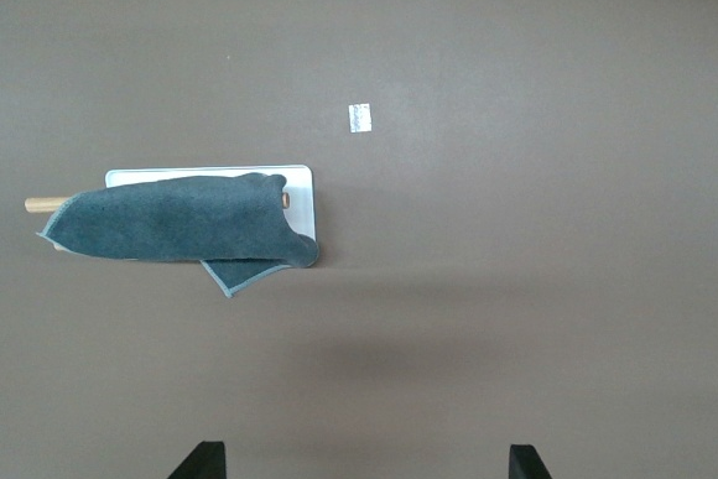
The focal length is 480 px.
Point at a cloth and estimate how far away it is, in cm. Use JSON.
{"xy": [227, 223], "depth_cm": 43.8}
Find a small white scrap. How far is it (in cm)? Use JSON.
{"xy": [359, 112], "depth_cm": 54.4}
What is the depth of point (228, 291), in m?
0.567
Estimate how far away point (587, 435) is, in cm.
61.9
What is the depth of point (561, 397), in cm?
60.9
